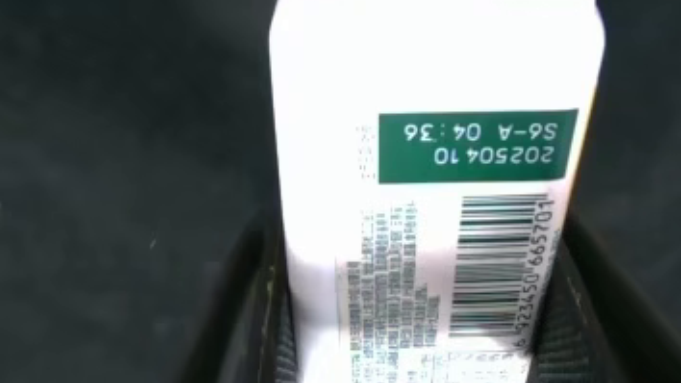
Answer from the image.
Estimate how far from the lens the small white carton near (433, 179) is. about 8.7 cm
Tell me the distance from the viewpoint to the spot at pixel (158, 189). about 13.1 cm
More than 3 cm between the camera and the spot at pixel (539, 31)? yes
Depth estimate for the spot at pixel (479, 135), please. about 8.4 cm
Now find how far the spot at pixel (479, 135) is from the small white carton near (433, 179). about 0.9 cm
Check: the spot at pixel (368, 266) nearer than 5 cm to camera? no
